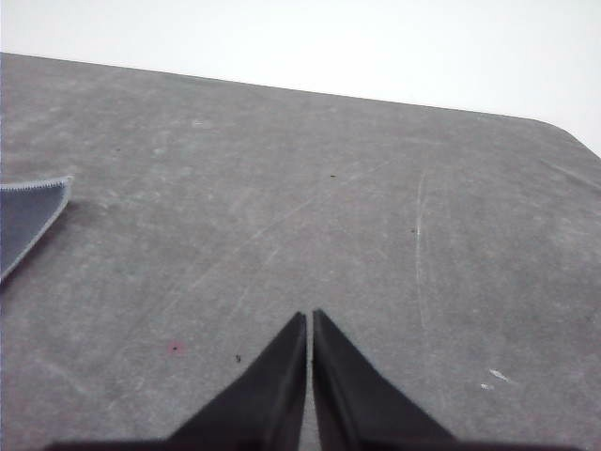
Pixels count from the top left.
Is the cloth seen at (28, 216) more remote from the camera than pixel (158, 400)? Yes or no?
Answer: yes
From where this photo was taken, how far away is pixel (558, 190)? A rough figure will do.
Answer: 49 cm
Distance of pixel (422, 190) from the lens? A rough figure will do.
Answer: 45 cm
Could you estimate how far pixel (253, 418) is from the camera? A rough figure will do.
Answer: 7 cm
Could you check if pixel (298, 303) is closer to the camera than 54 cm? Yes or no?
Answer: yes
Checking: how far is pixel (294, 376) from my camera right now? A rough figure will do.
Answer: 9 cm
